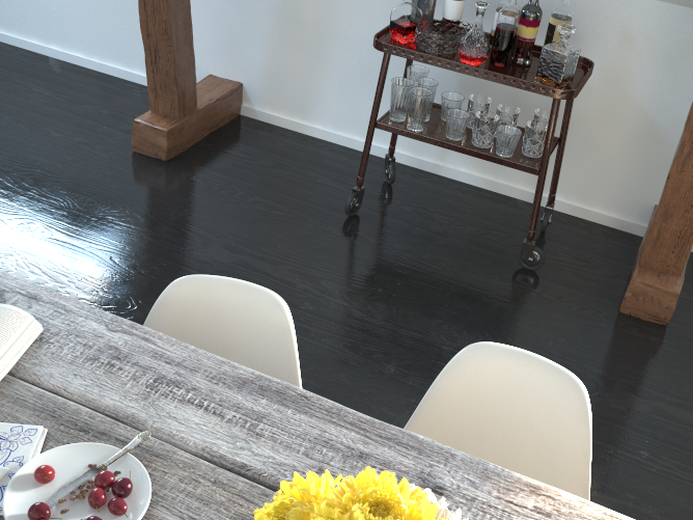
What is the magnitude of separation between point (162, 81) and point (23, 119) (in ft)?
2.39

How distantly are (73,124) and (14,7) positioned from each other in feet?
3.27

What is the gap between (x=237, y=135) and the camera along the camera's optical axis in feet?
13.7

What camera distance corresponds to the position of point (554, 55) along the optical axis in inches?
121

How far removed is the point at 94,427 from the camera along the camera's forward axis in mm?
1479

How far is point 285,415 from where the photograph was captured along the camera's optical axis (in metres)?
1.55

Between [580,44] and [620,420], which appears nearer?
[620,420]

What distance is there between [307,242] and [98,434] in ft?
6.75

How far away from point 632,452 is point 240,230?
1618 mm

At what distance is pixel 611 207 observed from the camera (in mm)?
3812

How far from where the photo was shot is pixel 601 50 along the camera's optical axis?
3.53 meters

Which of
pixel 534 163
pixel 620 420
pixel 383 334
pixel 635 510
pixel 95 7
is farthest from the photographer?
pixel 95 7

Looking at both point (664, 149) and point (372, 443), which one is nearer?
point (372, 443)

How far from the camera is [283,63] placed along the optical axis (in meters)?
4.15

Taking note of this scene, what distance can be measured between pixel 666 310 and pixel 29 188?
7.97 feet

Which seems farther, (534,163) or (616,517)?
(534,163)

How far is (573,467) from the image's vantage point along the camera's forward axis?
170cm

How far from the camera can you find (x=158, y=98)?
3865 millimetres

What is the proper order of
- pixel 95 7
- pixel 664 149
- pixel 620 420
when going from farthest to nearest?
pixel 95 7, pixel 664 149, pixel 620 420

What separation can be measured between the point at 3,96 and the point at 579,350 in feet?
9.29

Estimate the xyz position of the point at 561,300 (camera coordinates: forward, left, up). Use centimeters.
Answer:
(334, -78, -15)

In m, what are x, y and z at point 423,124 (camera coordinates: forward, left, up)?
(3.45, -0.29, 0.51)

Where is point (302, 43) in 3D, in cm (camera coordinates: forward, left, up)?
(406, 20, 96)
